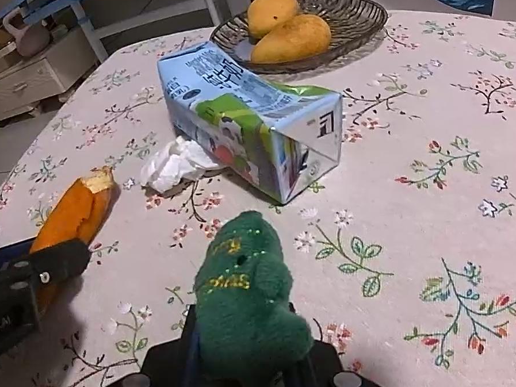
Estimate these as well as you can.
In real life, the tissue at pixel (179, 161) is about 4cm long.
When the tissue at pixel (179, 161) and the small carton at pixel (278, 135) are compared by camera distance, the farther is the tissue.
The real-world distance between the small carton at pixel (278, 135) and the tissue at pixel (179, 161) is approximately 7cm.
